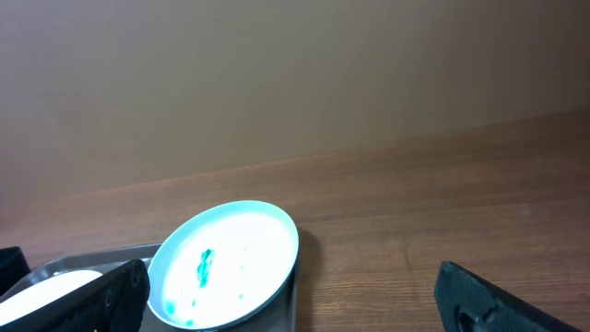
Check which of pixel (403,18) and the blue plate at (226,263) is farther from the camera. pixel (403,18)
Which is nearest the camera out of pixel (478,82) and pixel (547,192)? pixel (547,192)
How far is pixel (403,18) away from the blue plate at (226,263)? 482 millimetres
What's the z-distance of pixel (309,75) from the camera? 563 millimetres
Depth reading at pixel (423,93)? 565 millimetres
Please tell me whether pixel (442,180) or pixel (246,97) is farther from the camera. pixel (246,97)
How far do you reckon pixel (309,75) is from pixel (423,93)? 220 millimetres
